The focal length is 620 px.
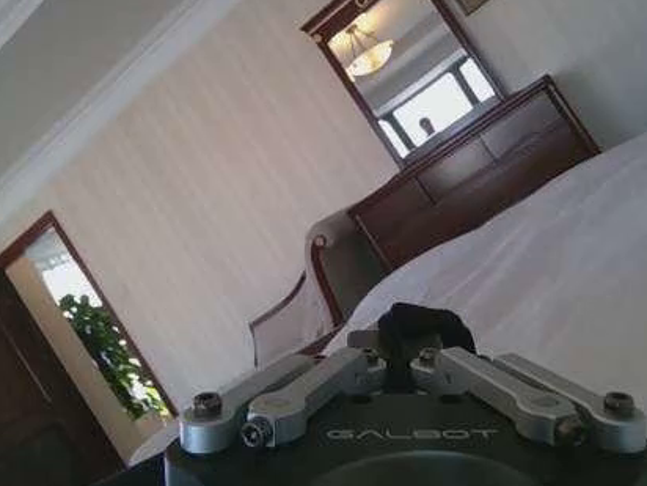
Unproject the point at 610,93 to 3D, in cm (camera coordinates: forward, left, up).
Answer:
(291.6, -141.6, 73.7)

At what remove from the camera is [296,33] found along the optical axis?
347.7 centimetres

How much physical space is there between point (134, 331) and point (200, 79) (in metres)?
1.82

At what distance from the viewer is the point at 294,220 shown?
375.4 cm

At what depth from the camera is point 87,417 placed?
4.85 meters

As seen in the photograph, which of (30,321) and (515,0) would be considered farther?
(30,321)

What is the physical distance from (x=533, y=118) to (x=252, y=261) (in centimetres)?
199.4

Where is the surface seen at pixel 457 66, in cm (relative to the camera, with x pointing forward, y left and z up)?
(314.6, -70.5, 92.5)

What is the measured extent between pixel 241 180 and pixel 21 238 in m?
1.88

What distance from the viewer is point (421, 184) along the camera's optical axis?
2913 mm

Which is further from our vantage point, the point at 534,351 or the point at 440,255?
the point at 440,255

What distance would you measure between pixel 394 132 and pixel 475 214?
2.497 ft

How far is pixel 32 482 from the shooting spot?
4372 millimetres

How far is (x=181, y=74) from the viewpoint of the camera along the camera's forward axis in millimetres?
3827

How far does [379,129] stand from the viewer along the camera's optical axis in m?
3.35

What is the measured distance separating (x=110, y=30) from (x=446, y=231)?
7.170ft

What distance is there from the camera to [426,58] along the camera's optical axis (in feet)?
10.49

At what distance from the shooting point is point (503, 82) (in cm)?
310.0

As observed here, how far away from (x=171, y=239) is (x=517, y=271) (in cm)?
365.5

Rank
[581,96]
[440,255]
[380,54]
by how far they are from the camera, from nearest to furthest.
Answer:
[440,255] < [581,96] < [380,54]

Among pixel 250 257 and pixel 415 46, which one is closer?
pixel 415 46

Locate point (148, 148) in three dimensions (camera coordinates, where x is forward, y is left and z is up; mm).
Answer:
(4043, 1134, 617)

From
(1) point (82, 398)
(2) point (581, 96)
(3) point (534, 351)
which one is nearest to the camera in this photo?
(3) point (534, 351)
